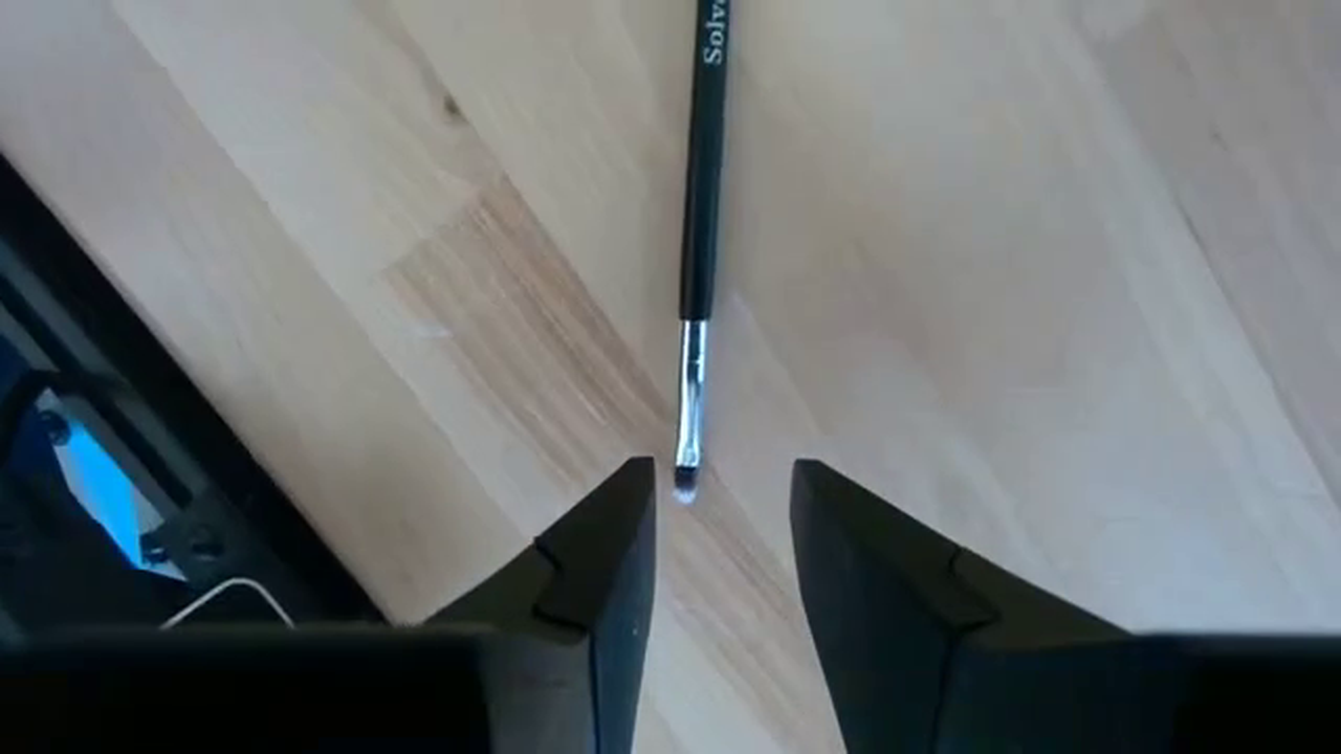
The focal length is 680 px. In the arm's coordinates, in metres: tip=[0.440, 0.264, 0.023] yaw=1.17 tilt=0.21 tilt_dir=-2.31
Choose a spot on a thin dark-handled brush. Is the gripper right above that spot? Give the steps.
Thin dark-handled brush: at (692, 352)
Going straight down, the gripper lands at: (748, 422)
Error right in the image ~ -0.012 m
Error up in the image ~ 0.015 m
Image right, in the arm's axes = (cos(yaw), sin(yaw)) = (cos(1.17), sin(1.17)) = (0.390, 0.921)
Image up, in the arm's axes = (-sin(yaw), cos(yaw)) = (-0.921, 0.390)
Move = error right * image right + error up * image up = -0.012 * (0.390, 0.921) + 0.015 * (-0.921, 0.390) = (-0.018, -0.005) m
Target = tip + move = (0.440, 0.264) + (-0.018, -0.005) = (0.422, 0.259) m
Length of the move = sqrt((-0.018)**2 + (-0.005)**2) = 0.019 m
Lined up (within 0.02 m)? 0.019 < 0.02, so yes
